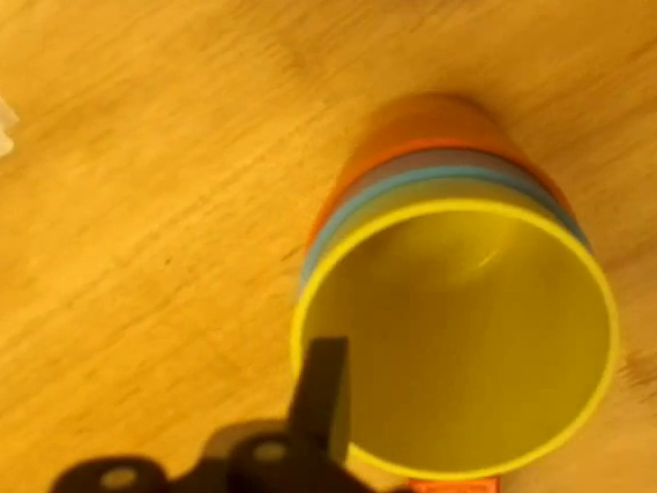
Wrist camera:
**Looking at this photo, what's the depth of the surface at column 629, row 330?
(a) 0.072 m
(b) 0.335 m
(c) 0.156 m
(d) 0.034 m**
b

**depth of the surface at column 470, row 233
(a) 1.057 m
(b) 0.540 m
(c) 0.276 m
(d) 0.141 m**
c

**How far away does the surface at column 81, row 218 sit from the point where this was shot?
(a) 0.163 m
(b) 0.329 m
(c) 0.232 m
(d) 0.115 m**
b

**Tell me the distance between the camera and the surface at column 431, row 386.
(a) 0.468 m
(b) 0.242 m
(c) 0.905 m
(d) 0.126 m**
b

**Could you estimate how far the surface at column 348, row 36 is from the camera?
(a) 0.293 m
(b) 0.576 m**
a

